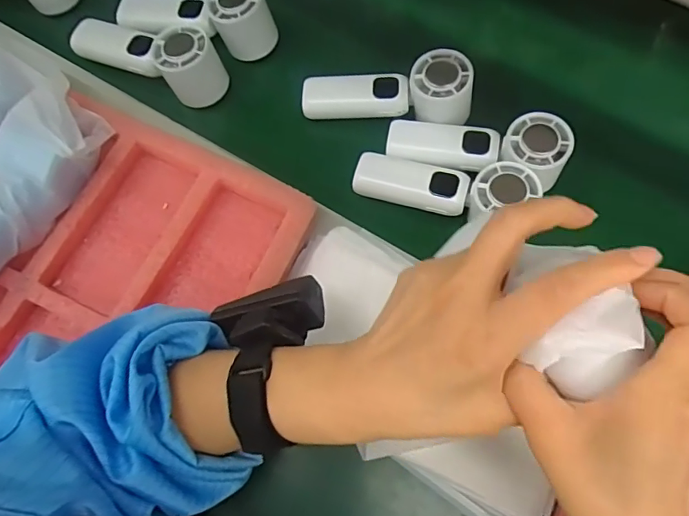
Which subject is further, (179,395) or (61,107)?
(61,107)

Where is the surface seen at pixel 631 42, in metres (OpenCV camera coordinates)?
(0.344, -0.259, 0.591)

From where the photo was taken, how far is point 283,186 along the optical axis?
1.396 ft

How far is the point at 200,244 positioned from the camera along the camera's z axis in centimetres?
42.7

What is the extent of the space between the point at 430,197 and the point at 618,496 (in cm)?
26.2

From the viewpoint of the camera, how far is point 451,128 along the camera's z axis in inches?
17.59

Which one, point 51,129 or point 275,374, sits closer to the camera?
point 275,374

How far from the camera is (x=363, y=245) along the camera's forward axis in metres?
0.419

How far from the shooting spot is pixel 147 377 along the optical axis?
290 mm

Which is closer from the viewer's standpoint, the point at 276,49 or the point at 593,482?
the point at 593,482

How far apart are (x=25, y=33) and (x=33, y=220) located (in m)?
0.257

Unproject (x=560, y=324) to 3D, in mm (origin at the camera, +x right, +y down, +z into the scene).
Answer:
(93, 28, 218)

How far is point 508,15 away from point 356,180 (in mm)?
340

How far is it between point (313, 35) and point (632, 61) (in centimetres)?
39.0

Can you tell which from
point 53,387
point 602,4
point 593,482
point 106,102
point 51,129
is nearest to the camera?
point 593,482

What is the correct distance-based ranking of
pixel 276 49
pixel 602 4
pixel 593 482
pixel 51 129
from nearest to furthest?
pixel 593 482
pixel 51 129
pixel 276 49
pixel 602 4

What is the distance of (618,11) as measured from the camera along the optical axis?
58.0 centimetres

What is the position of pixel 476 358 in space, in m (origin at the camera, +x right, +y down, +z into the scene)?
(0.058, 0.044, 0.224)

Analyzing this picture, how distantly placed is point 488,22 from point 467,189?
308 mm

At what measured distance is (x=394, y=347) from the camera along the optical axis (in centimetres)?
25.5

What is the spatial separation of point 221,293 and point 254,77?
8.92 inches

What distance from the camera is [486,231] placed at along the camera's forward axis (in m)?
0.236

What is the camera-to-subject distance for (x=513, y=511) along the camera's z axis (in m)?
0.370
